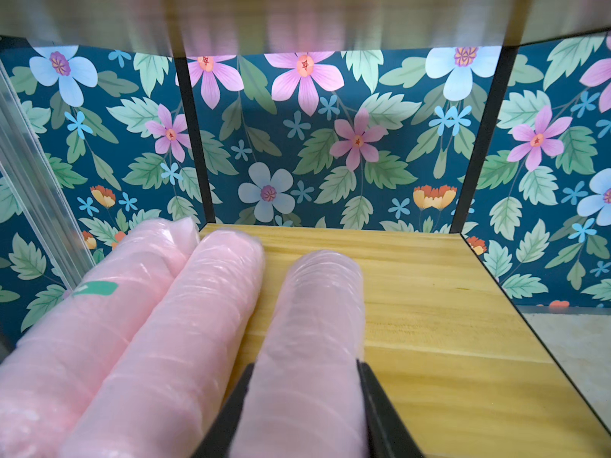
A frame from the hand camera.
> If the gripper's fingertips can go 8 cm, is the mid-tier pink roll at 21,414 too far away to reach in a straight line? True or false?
True.
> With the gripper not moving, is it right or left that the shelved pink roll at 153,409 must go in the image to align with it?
Right.
